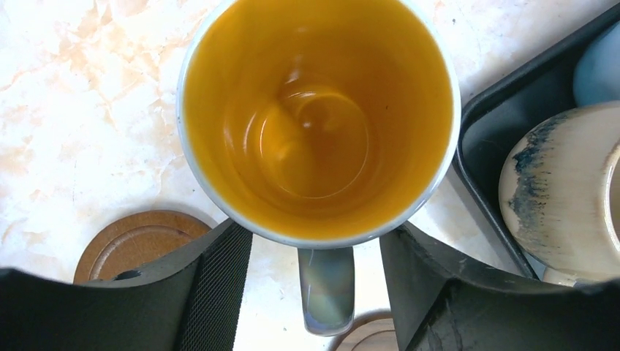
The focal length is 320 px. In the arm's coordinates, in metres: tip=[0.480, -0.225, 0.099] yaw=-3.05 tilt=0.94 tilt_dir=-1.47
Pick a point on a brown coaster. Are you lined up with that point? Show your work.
Brown coaster: at (147, 234)
Where the gripper would land if it went straight down: (315, 216)
Gap right in the picture: about -0.115 m
Gap up in the picture: about -0.016 m
Picture right, in the arm's axes = (cos(yaw), sin(yaw)) = (cos(-3.05), sin(-3.05)) = (-0.996, -0.091)
Picture up, in the arm's axes = (-sin(yaw), cos(yaw)) = (0.091, -0.996)
Move = gap right * picture right + gap up * picture up = -0.115 * (-0.996, -0.091) + (-0.016) * (0.091, -0.996) = (0.113, 0.026) m
Goal = tip + move = (0.480, -0.225) + (0.113, 0.026) = (0.593, -0.199) m
Distance to move = sqrt(0.113^2 + 0.026^2) = 0.116 m
Lined up (within 0.02 m)? 0.116 >= 0.02, so no
